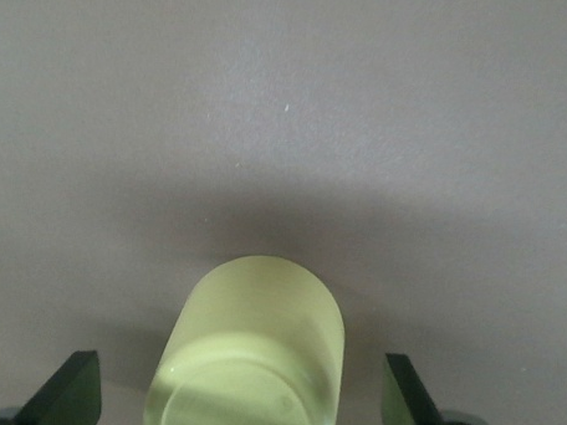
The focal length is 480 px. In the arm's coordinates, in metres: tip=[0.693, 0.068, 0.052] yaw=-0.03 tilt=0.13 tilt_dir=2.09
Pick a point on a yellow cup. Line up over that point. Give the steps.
Yellow cup: at (243, 400)
Spot straight below the gripper: (246, 365)
Error right in the image ≈ 0.003 m
Error up in the image ≈ 0.000 m
Image right, in the arm's axes = (cos(yaw), sin(yaw)) = (cos(-0.03), sin(-0.03)) = (1.000, -0.030)
Image up, in the arm's axes = (-sin(yaw), cos(yaw)) = (0.030, 1.000)
Move = error right × image right + error up × image up = 0.003 × (1.000, -0.030) + 0.000 × (0.030, 1.000) = (0.003, 0.000) m
New position = tip + move = (0.693, 0.068) + (0.003, 0.000) = (0.696, 0.068) m
Distance to move = √(0.003² + 0.000²) = 0.003 m
Lined up to begin with (within 0.02 m)? 0.003 < 0.02, so yes
